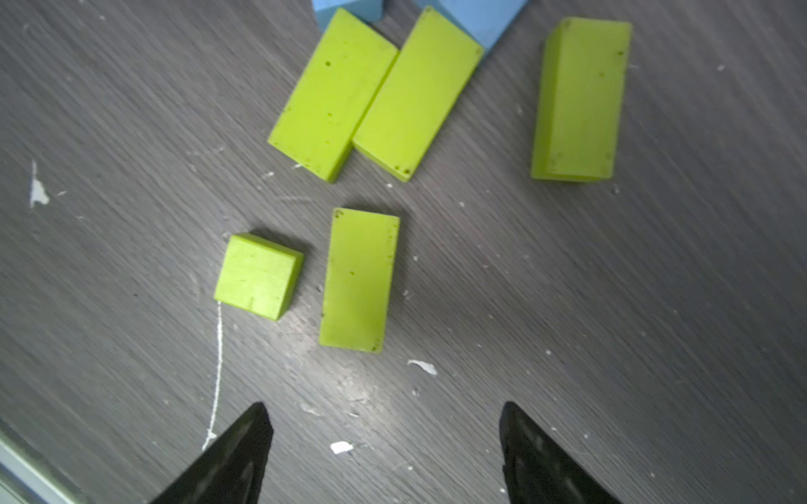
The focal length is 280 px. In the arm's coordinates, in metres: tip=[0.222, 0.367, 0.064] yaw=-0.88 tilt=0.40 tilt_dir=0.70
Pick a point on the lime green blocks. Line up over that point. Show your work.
Lime green blocks: pixel (358, 280)
Where the gripper would land: (393, 353)
Gap right in the image ~ -0.017 m
Gap up in the image ~ 0.037 m
Image right, in the arm's axes = (cos(yaw), sin(yaw)) = (cos(-0.88), sin(-0.88)) = (0.637, -0.771)
Image up, in the arm's axes = (-sin(yaw), cos(yaw)) = (0.771, 0.637)
Move = gap right * image right + gap up * image up = -0.017 * (0.637, -0.771) + 0.037 * (0.771, 0.637) = (0.018, 0.037) m
Goal = tip + move = (0.222, 0.367) + (0.018, 0.037) = (0.240, 0.404) m
Length of the move = sqrt(0.018**2 + 0.037**2) = 0.041 m
Lined up before the move (within 0.02 m)? 0.041 >= 0.02, so no
